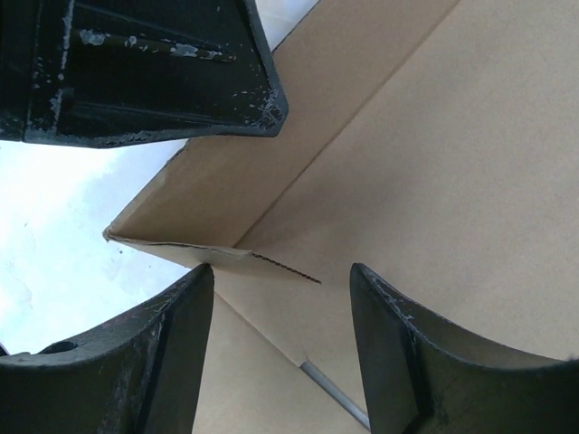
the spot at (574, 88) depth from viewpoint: 7 in.
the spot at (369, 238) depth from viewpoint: 7 in.
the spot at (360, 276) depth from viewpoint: 5 in.
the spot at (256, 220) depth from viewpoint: 7 in.
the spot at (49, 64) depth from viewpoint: 3 in.
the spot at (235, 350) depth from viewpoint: 7 in.
